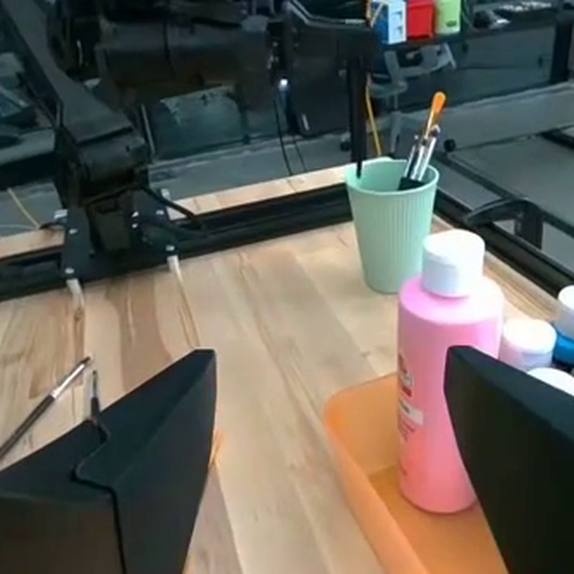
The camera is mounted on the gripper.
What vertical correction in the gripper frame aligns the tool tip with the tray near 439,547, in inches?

7.5 inches down

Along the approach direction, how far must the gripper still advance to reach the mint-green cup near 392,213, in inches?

Around 14.4 inches

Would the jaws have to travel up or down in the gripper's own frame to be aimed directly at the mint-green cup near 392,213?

Down

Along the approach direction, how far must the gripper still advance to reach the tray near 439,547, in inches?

Around 5.3 inches

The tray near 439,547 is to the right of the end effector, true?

Yes

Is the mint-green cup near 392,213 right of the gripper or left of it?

Right

